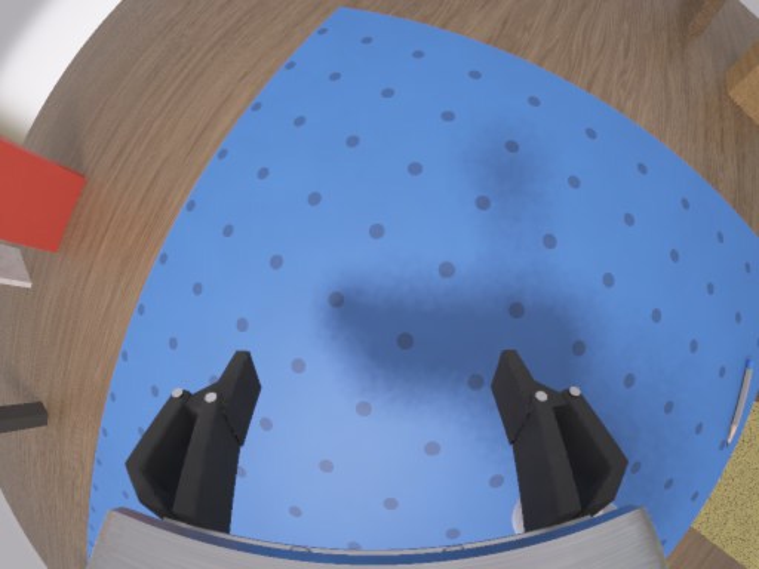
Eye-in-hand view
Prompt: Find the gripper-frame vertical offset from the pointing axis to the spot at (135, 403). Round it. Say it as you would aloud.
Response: down: thirteen centimetres

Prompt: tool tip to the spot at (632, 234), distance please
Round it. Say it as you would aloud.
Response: twenty-two centimetres

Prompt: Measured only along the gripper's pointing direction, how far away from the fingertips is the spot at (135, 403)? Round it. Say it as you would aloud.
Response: six centimetres

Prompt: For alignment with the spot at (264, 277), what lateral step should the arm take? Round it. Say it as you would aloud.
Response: left: eight centimetres

